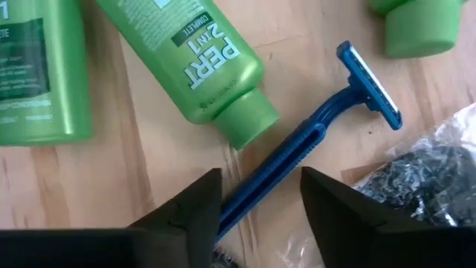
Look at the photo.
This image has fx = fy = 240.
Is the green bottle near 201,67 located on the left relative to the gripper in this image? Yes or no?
yes
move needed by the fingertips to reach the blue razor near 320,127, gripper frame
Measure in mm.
right by 20 mm; up by 25 mm; back by 6 mm
